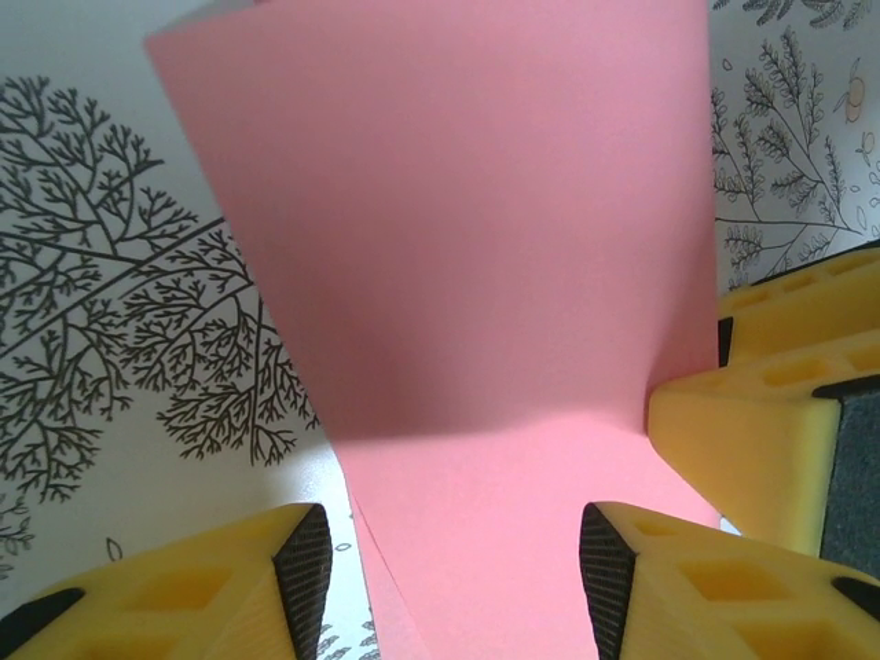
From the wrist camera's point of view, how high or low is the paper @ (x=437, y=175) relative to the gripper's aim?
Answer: 5.5 cm up
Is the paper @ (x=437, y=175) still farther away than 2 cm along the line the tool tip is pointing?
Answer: yes
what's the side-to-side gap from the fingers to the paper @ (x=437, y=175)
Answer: 0.3 cm to the left
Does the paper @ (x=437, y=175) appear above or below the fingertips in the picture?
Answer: above
